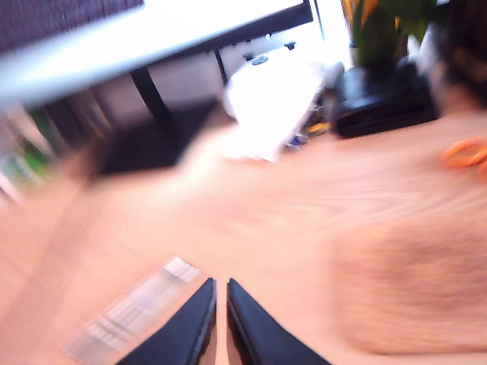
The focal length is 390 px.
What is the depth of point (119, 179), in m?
0.538
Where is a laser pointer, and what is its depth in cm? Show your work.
Position in the image: (138, 310)
Endpoints: (77, 361), (195, 269)
Size in the image = √((195 - 77)² + (361 - 269)²) = 150 px
Actual size ≈ 11.7 cm
Distance = focal length × actual size / size in the image = 390 × 11.7 / 150 = 30.4 cm
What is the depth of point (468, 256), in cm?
23.2
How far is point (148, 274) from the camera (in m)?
0.357
